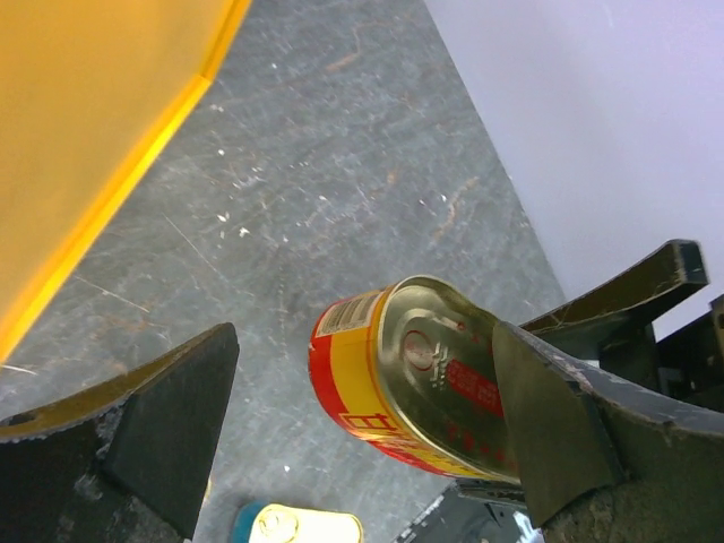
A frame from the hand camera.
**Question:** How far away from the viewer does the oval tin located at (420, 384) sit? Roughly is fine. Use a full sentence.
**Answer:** The depth of the oval tin located at (420, 384) is 170 millimeters.

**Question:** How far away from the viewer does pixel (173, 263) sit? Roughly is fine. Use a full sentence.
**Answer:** The depth of pixel (173, 263) is 404 millimeters.

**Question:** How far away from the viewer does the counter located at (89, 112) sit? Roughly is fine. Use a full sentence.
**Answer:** The depth of the counter located at (89, 112) is 209 millimeters.

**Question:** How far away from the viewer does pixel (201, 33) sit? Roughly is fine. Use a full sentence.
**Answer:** The depth of pixel (201, 33) is 342 millimeters.

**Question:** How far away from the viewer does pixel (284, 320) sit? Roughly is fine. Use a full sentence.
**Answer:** The depth of pixel (284, 320) is 450 millimeters.

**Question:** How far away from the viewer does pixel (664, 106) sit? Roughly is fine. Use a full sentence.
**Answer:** The depth of pixel (664, 106) is 611 millimeters.

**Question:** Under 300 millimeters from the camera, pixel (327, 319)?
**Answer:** Yes

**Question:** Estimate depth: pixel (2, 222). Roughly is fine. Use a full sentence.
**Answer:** In this image, the depth of pixel (2, 222) is roughly 182 millimeters.

